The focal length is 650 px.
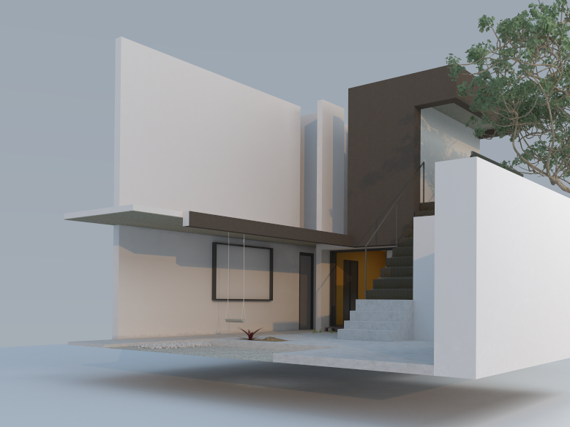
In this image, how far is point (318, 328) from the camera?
52.1 feet

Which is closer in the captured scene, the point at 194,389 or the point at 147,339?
the point at 194,389

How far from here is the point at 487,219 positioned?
7057 millimetres

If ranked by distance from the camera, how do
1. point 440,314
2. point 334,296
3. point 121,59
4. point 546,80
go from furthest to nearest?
1. point 334,296
2. point 121,59
3. point 546,80
4. point 440,314

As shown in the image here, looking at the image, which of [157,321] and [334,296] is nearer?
[157,321]

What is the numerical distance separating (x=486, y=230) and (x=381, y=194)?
783cm

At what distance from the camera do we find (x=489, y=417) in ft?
25.7

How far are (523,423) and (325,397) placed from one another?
304 cm

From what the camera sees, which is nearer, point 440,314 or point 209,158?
point 440,314

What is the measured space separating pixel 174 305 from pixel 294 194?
16.0 feet

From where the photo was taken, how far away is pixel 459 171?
7014 millimetres

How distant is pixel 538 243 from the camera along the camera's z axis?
27.4 ft

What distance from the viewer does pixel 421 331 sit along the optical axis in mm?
11439

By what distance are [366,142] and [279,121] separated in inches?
97.0

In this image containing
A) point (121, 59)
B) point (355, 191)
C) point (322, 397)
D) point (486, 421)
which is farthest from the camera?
point (355, 191)

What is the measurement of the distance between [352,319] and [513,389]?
3.14 meters

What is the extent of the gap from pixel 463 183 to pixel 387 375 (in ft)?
20.9

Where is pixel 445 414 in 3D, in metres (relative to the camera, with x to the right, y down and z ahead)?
(2.08, 2.58, 8.05)

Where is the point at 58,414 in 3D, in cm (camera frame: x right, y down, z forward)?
(-284, 252, 794)

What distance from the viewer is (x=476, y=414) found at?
8.05 m

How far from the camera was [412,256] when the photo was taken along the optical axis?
13046 mm

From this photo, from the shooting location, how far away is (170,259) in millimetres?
13401

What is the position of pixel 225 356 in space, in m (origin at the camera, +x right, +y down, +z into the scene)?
(-0.86, 2.05, 9.17)
